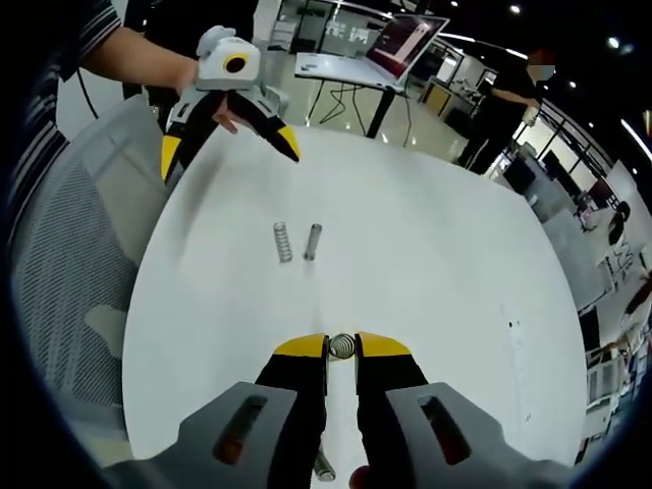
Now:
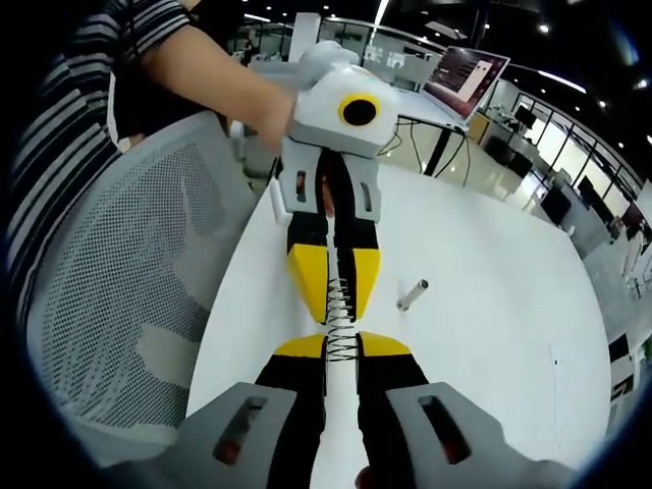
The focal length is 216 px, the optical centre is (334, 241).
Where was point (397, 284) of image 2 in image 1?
[308, 235]
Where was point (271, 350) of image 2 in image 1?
[183, 303]
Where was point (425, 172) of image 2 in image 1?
[367, 135]
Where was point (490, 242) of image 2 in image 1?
[427, 197]
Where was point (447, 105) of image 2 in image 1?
[384, 67]
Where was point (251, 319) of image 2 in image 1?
[168, 275]
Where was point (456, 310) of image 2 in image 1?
[377, 261]
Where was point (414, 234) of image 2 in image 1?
[333, 188]
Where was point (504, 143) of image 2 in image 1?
[466, 115]
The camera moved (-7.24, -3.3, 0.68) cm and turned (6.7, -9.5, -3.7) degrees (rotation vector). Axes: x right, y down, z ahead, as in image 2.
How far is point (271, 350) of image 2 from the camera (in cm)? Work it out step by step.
Same point in image 1: (183, 303)
Lens distortion: too large to triangulate
Estimated depth ~ 19.6 cm
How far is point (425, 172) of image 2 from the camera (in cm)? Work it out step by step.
Same point in image 1: (367, 135)
Lens distortion: too large to triangulate
Estimated depth ~ 73.4 cm
